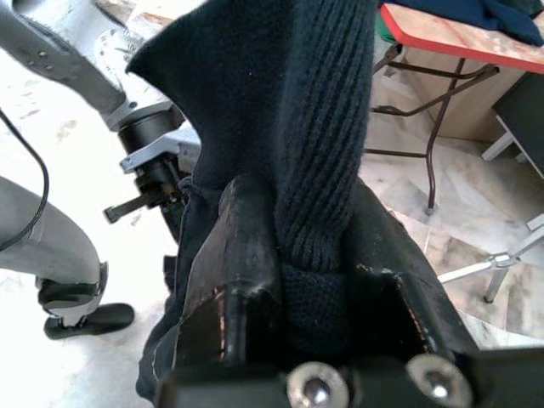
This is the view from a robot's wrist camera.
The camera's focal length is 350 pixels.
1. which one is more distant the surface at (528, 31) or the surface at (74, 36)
The surface at (528, 31)
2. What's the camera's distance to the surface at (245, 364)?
2.4 inches
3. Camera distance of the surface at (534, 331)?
42.8 inches
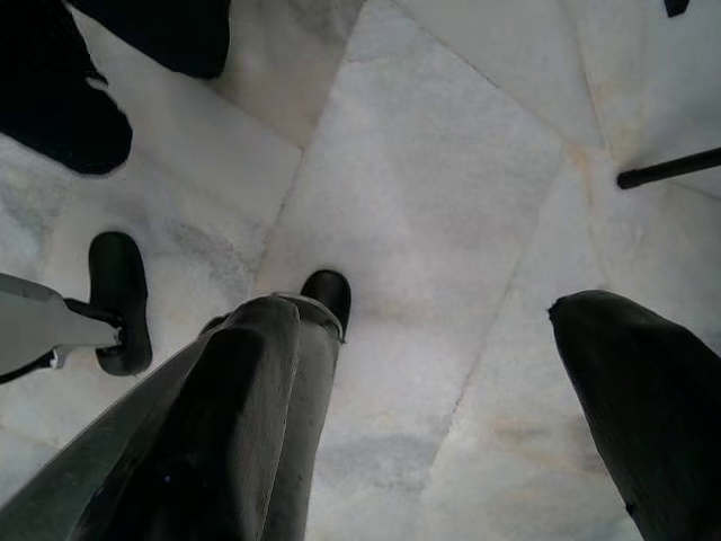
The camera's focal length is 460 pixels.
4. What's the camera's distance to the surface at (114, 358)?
22.3 inches
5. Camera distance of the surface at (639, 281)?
23.4 inches
